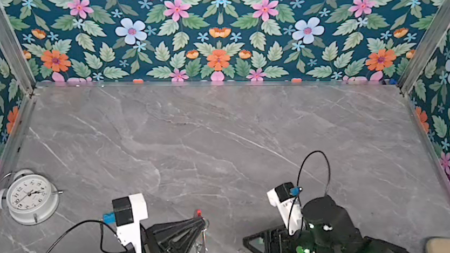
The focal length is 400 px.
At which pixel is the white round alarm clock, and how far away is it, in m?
(29, 197), 0.945 m
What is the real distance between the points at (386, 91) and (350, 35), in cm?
22.5
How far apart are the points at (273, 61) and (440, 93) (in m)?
0.471
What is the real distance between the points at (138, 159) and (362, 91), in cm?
71.4
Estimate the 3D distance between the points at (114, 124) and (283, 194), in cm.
58.1
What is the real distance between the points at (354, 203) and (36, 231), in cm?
77.3
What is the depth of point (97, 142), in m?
1.103
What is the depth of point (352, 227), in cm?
63.3
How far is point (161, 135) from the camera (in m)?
1.120
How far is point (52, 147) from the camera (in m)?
1.085
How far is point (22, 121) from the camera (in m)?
1.203
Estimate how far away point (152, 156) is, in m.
1.064
